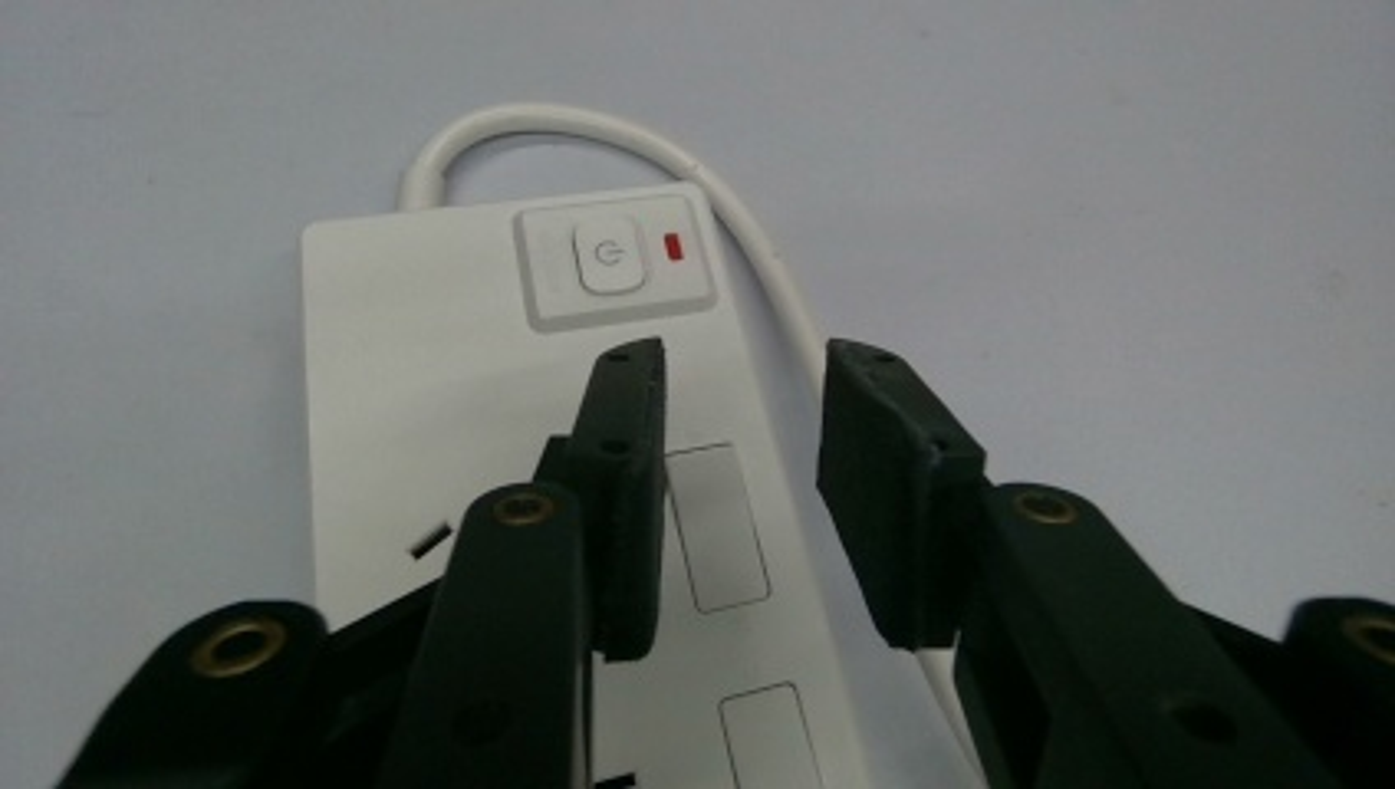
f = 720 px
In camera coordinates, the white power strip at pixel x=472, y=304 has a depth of 14 centimeters.
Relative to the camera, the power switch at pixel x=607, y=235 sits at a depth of 15 centimeters.
